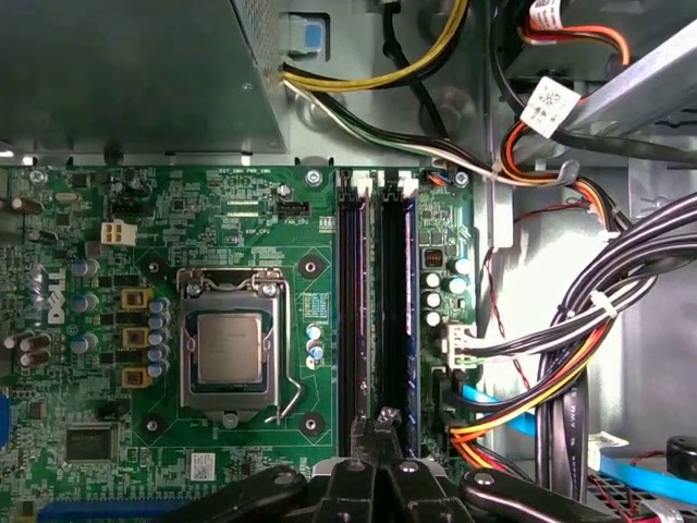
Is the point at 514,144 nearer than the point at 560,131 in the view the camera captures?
No

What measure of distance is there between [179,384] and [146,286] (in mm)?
49

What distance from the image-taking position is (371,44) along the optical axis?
225mm

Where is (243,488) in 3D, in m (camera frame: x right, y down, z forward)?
(-0.023, 0.049, 0.094)

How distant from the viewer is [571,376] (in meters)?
0.158

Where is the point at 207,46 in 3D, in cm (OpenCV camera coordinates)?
(-3.9, -6.2, 11.9)

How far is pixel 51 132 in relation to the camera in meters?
0.187

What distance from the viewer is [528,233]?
0.230 meters

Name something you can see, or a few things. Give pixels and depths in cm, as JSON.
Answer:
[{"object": "processor socket", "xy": [231, 351], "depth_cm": 20.0}]

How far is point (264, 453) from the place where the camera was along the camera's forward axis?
20.5cm

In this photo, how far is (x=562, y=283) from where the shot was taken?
0.229m

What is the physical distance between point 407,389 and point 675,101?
5.56 inches

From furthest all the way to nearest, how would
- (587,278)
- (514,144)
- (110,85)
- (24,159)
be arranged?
(24,159), (514,144), (587,278), (110,85)

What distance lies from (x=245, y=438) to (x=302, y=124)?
0.158 metres

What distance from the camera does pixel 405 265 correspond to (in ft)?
0.634

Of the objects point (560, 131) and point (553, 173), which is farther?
point (553, 173)

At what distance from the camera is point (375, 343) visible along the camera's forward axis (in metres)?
0.205

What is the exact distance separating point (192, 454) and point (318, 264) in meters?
0.109
